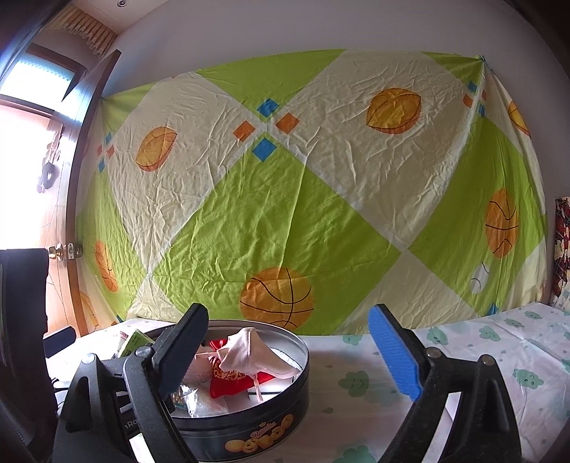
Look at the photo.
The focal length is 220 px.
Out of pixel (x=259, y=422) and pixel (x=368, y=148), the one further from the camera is pixel (x=368, y=148).
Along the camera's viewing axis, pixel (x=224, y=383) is 8.2 inches out.
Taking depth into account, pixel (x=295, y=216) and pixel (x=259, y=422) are 12.8 inches apart.
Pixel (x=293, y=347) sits 12.1 inches from the camera.
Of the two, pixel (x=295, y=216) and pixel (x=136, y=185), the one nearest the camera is pixel (x=295, y=216).
